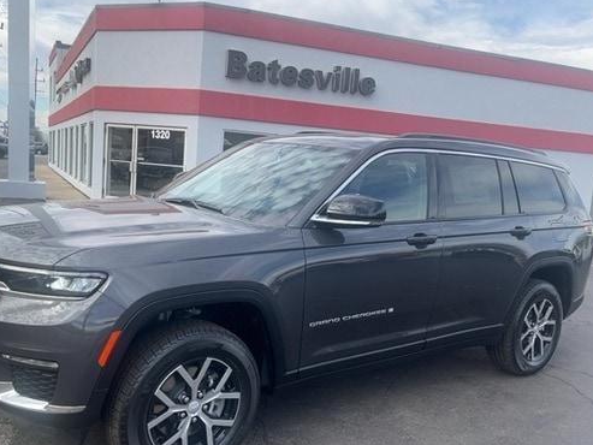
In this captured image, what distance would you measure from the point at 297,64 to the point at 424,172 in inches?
475

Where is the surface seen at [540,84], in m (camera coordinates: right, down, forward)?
(7.65, -4.31, 19.77)

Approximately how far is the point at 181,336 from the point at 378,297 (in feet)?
4.59

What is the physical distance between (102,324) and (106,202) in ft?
5.23

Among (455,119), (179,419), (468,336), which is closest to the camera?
(179,419)

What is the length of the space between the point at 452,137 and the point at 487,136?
15.0 metres

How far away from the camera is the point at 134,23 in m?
15.6

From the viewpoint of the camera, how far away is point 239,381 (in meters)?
3.34

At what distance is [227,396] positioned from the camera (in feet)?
10.9

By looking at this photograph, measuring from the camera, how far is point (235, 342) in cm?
326

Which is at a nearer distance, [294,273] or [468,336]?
[294,273]

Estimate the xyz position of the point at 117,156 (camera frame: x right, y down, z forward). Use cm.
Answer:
(-488, -179, 1646)

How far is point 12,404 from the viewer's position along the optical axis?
2785 millimetres

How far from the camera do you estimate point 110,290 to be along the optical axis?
2.79 meters

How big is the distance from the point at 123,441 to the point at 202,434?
18.7 inches

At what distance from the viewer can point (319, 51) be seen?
16.1 metres

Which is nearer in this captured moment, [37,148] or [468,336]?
[468,336]

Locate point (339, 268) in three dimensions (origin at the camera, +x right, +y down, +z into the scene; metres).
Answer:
(0.26, 0.28, 3.66)

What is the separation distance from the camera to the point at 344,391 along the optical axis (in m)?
4.59

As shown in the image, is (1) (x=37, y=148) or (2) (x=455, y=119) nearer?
(2) (x=455, y=119)

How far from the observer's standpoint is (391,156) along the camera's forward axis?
13.8 feet

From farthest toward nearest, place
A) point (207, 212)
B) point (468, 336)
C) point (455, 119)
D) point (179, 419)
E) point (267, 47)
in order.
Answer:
point (455, 119)
point (267, 47)
point (468, 336)
point (207, 212)
point (179, 419)

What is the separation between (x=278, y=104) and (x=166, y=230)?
12.8 m
